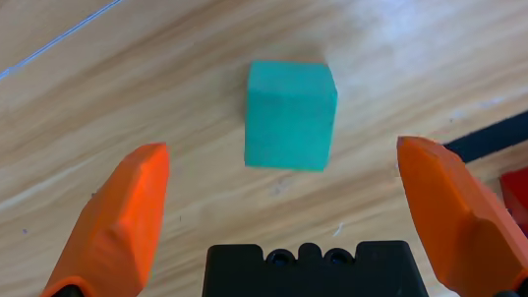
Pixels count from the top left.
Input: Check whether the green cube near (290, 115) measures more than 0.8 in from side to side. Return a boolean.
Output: True
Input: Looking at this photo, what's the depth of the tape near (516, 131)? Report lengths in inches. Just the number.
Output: 8.5
